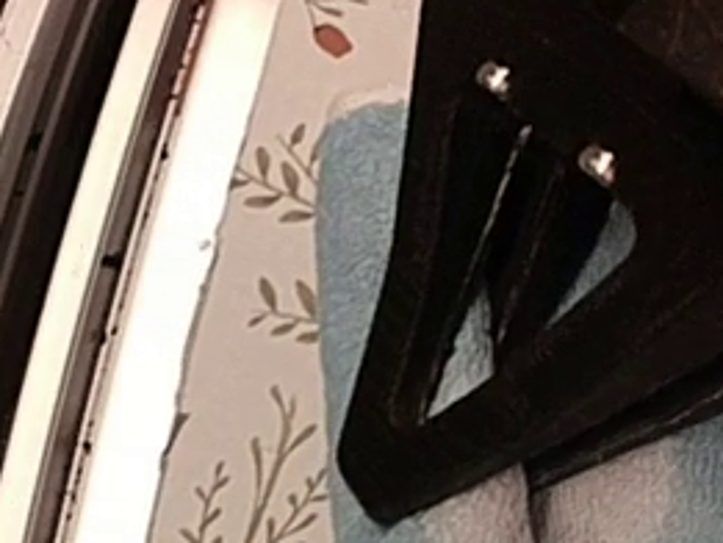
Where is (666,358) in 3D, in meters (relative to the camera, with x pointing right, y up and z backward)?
(0.036, -0.010, -0.106)

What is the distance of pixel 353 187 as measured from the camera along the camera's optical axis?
0.168 m

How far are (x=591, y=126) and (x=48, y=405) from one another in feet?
0.377

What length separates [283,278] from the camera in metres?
0.172

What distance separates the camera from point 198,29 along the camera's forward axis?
190mm

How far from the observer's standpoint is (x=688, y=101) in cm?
9.7

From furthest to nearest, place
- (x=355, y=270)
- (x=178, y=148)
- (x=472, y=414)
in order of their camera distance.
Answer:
1. (x=178, y=148)
2. (x=355, y=270)
3. (x=472, y=414)

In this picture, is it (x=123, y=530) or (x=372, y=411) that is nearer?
(x=372, y=411)

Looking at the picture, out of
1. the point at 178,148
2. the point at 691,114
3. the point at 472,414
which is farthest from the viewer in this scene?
the point at 178,148

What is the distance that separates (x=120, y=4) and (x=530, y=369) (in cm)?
12.7

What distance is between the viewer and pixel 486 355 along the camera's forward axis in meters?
0.142

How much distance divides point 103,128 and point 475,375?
95mm

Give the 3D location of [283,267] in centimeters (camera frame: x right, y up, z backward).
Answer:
(-1.4, 0.1, -17.2)

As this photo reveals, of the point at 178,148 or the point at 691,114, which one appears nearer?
the point at 691,114

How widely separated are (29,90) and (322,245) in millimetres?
73

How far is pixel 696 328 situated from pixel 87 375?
115mm

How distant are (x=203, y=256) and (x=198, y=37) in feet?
0.158

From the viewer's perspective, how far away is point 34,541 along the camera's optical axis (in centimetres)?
16.4

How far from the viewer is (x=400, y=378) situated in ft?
0.444

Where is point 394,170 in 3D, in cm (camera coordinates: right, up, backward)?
(0.6, 1.8, -16.7)

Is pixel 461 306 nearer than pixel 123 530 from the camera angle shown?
Yes

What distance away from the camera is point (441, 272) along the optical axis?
13.4 centimetres

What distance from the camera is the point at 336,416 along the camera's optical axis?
0.156 meters
